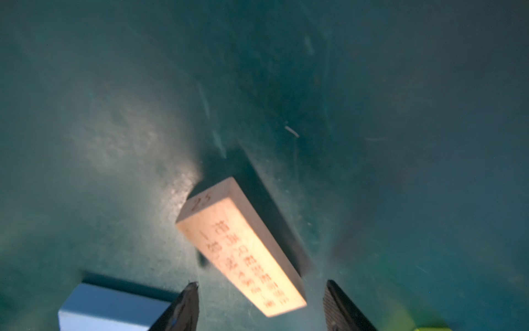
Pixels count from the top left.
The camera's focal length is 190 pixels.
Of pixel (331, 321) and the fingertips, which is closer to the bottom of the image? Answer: Pixel (331, 321).
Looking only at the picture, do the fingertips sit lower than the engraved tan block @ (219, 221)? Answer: Yes.
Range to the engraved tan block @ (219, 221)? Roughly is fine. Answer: 3 inches.
